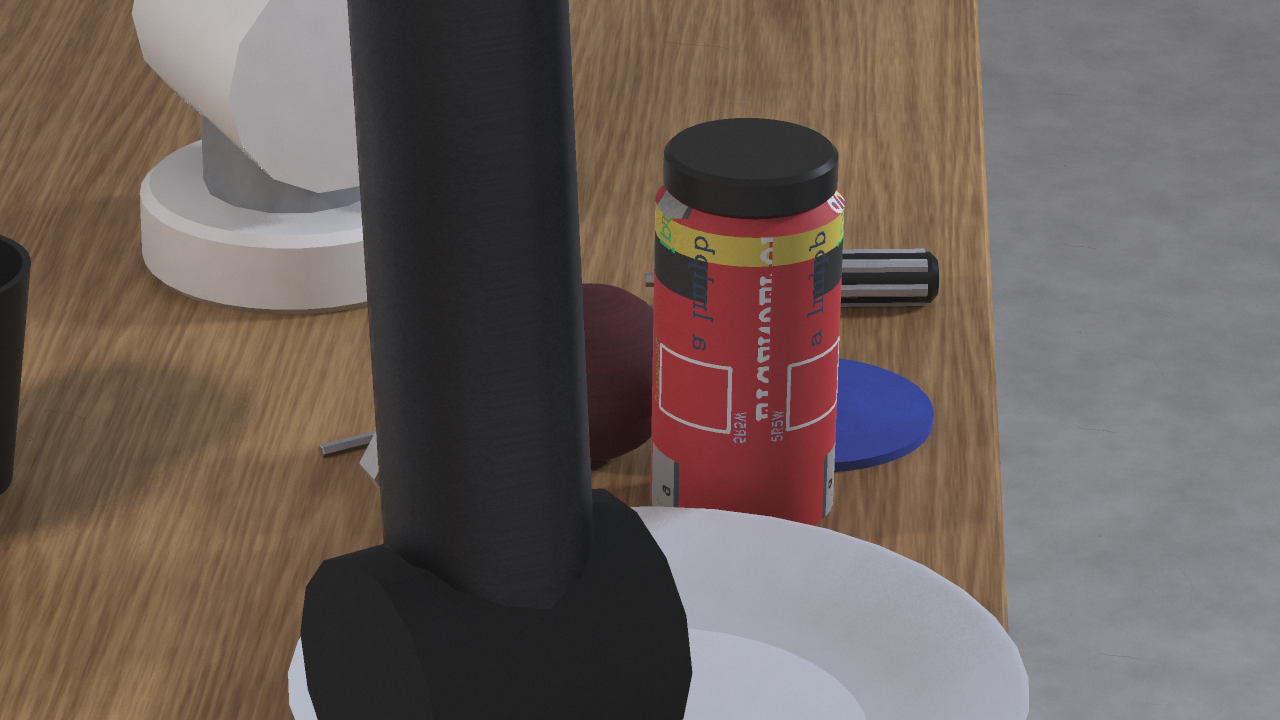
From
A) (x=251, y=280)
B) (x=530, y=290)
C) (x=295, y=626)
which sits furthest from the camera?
(x=251, y=280)

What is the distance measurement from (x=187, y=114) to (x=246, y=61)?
0.255m

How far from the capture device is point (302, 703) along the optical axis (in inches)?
51.51

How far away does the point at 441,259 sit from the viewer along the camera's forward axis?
3.031ft

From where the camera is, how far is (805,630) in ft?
4.564

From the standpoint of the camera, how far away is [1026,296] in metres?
3.347

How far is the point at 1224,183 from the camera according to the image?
3.575m

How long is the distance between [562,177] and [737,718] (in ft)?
1.462

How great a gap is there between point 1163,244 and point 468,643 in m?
2.555

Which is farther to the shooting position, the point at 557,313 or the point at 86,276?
the point at 86,276

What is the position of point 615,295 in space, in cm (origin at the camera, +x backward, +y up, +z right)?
(-150.2, 2.4, -0.9)

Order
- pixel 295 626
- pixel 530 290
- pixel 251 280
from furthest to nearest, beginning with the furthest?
pixel 251 280
pixel 295 626
pixel 530 290

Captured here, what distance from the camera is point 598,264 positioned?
1.691 m

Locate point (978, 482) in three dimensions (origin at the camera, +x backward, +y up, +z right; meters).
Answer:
(-1.512, -0.046, 0.127)

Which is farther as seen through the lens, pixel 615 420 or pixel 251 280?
pixel 251 280

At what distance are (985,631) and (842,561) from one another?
0.071 m

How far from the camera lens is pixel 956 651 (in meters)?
1.358

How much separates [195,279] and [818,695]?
40.0 centimetres

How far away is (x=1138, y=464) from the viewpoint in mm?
3066

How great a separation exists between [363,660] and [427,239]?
10.9cm

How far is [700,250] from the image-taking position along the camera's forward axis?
1413 mm

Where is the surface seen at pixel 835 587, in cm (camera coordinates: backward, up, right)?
(-140.2, -7.9, 6.8)
